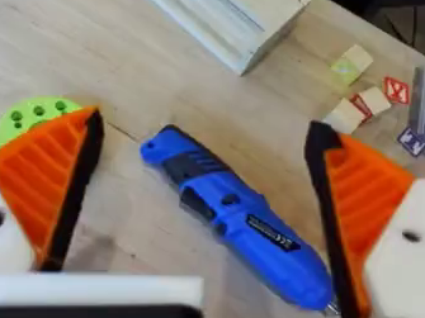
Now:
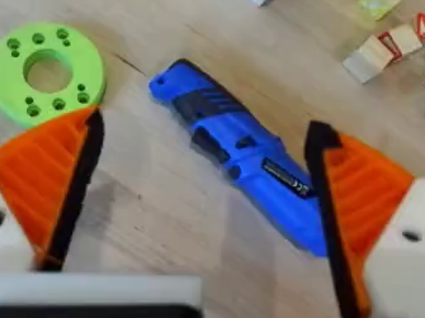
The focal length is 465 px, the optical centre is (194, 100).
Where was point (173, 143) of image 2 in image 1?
[163, 204]
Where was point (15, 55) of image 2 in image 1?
[18, 126]
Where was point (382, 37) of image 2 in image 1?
[354, 99]
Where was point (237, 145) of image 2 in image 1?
[223, 202]
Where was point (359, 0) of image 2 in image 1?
[332, 67]
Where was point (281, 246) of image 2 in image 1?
[270, 301]
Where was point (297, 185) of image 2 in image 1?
[280, 239]
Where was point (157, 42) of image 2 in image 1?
[147, 111]
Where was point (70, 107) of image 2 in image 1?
hidden
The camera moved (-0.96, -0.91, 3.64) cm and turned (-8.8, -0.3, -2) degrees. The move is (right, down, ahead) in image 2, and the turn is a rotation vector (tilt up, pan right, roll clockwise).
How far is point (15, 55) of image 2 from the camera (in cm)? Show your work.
In image 1: (18, 126)
Lens distortion: small
With the camera's turn undone = (18, 126) rotated by (8.8, 0.3, 2) degrees = (20, 48)
Parallax in y = 48 − 55 = -7 px, too small to triangulate
Depth ≈ 36.6 cm
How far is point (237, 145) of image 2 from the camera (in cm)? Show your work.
In image 1: (223, 202)
Lens distortion: small
With the camera's turn undone = (223, 202) rotated by (8.8, 0.3, 2) degrees = (223, 130)
Parallax in y = 130 − 145 = -15 px
Pixels from centre = 130 − 100 = 30 px
Depth = (focal length × move down − pixels from centre × move ahead) / parallax = (465 × (-0.91) − 30 × 3.64) / (-15) = (-423.15 − 109.2) / (-15) = -532.35 / (-15) = 35.5 cm
